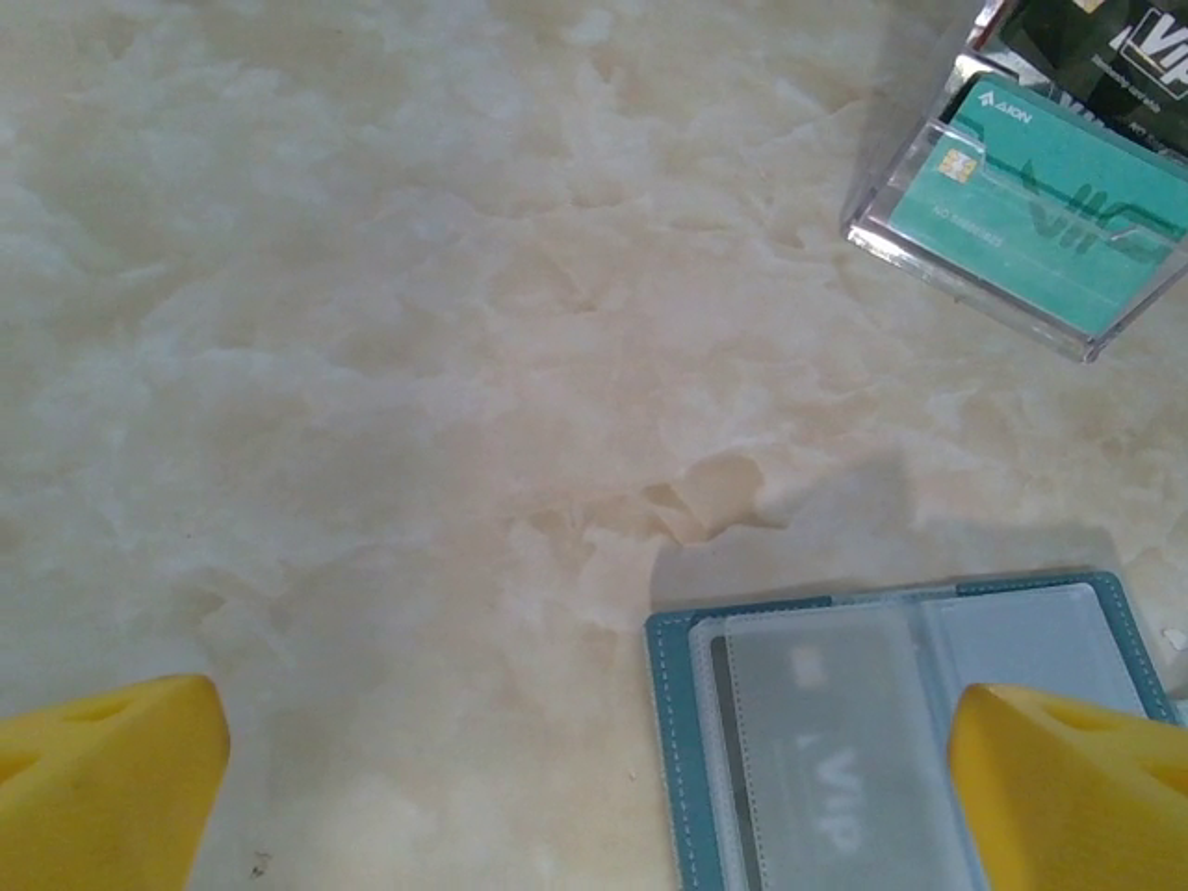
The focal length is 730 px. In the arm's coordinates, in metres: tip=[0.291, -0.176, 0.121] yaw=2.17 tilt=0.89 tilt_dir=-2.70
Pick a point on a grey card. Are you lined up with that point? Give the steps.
Grey card: pixel (826, 743)
Spot straight below the gripper: (507, 747)
Offset right in the image ~ 0.085 m
Offset up in the image ~ 0.002 m
Image right, in the arm's axes = (cos(yaw), sin(yaw)) = (cos(2.17), sin(2.17)) = (-0.564, 0.826)
Image up, in the arm's axes = (-sin(yaw), cos(yaw)) = (-0.826, -0.564)
Move = offset right * image right + offset up * image up = 0.085 * (-0.564, 0.826) + 0.002 * (-0.826, -0.564) = (-0.050, 0.069) m
Goal = tip + move = (0.291, -0.176) + (-0.050, 0.069) = (0.241, -0.107) m
Length of the move = sqrt((-0.050)**2 + 0.069**2) = 0.085 m
Lined up (within 0.02 m)? 0.085 >= 0.02, so no
